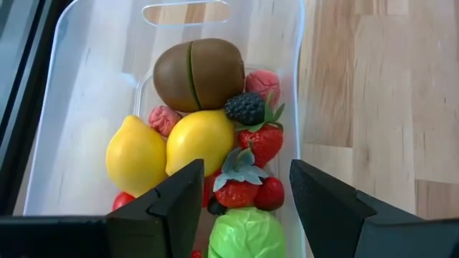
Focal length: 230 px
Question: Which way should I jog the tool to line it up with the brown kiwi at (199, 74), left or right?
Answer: left

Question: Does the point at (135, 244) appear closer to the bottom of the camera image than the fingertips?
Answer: yes

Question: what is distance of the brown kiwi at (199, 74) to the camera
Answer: about 14.5cm

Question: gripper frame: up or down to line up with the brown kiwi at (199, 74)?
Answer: up

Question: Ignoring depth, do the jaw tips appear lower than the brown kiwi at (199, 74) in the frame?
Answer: yes

